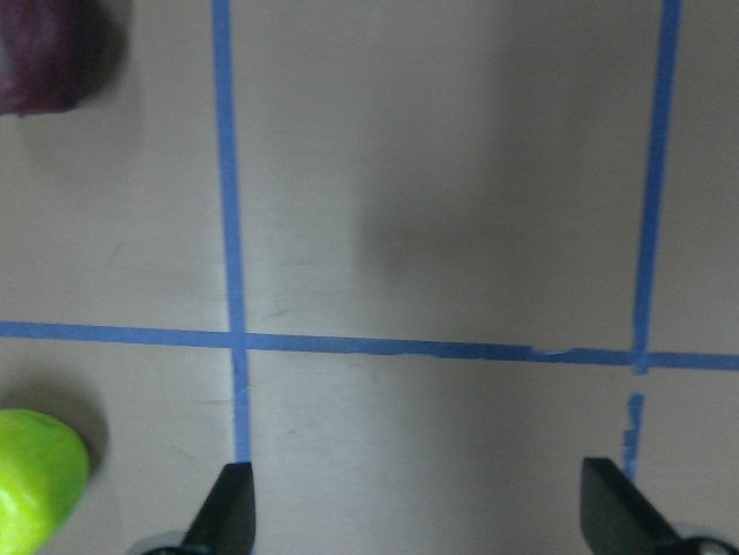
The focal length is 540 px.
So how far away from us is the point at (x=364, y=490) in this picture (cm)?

34.2cm

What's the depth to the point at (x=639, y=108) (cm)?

29.8cm

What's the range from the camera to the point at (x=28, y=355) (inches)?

12.9in

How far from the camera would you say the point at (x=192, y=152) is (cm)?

30.5cm

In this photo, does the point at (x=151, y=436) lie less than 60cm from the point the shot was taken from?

yes

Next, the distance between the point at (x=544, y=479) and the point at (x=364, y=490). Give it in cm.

11.4cm

